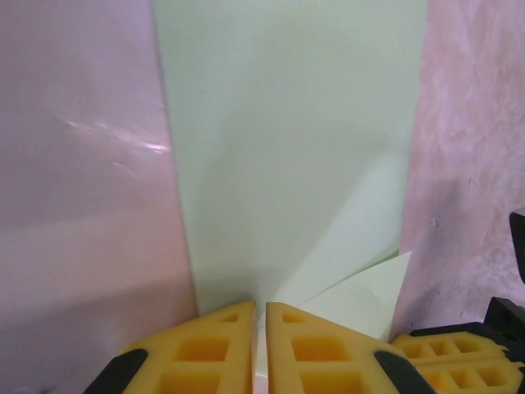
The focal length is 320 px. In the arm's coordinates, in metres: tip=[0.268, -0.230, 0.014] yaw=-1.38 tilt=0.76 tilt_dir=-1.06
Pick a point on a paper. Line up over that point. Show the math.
Paper: at (359, 304)
Spot straight below the gripper: (253, 313)
Offset right in the picture ≈ 0.058 m
Offset up in the picture ≈ -0.020 m (measured in the arm's xy plane; from this camera angle, the point appears above the landing spot)
Picture right, in the arm's axes = (cos(yaw), sin(yaw)) = (cos(-1.38), sin(-1.38)) = (0.190, -0.982)
Picture up, in the arm's axes = (-sin(yaw), cos(yaw)) = (0.982, 0.190)
Move = offset right × picture right + offset up × picture up = 0.058 × (0.190, -0.982) + (-0.020) × (0.982, 0.190) = (-0.009, -0.061) m
Target = tip + move = (0.268, -0.230) + (-0.009, -0.061) = (0.259, -0.291) m
Distance to move = √((-0.009)² + (-0.061)²) = 0.062 m
Lined up before moving (within 0.02 m)? 0.062 ≥ 0.02, so no
